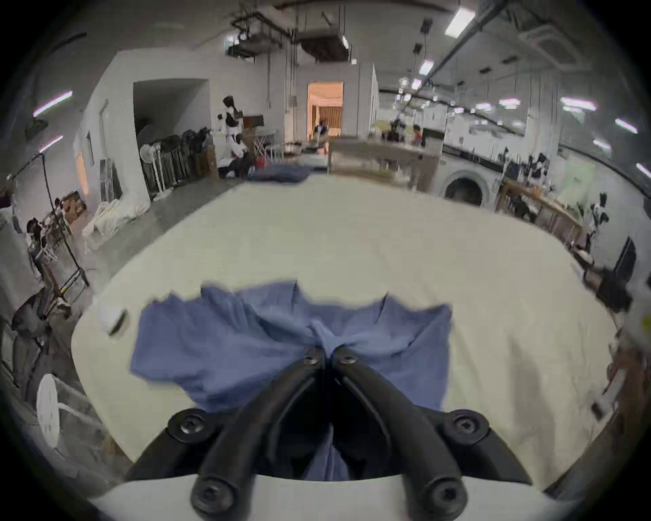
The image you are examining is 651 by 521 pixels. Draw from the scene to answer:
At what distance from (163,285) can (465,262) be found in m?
0.701

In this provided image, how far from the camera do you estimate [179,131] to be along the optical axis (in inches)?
130.69

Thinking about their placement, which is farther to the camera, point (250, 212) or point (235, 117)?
point (235, 117)

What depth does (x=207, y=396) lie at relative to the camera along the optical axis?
0.131 m

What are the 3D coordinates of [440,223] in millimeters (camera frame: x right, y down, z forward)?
(398, -129, 587)

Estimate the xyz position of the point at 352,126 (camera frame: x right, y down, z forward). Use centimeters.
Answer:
(82.4, -416.2, 501.3)

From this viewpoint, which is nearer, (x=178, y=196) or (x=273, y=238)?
(x=273, y=238)

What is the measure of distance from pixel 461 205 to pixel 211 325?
1081mm

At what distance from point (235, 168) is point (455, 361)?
12.175 ft

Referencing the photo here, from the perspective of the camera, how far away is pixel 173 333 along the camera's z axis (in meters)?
0.208

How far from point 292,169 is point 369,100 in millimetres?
5845

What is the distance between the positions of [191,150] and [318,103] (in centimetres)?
431.6

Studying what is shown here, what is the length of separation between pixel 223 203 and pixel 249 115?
544.5cm

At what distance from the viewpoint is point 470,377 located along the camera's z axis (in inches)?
8.07

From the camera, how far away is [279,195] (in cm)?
65.4

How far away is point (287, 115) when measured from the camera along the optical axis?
469.2 cm

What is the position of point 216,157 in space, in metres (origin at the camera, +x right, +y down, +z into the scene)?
(-2.620, -2.488, 3.746)

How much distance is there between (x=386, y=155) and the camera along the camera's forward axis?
1.364 m

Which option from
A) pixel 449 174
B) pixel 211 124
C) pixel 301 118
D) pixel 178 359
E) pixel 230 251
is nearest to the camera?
pixel 178 359

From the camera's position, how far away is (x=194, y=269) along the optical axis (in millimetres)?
339

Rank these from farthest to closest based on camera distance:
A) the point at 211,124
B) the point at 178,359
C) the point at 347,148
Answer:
the point at 211,124
the point at 347,148
the point at 178,359

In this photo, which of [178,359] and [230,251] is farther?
[230,251]

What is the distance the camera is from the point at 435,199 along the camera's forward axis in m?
0.800
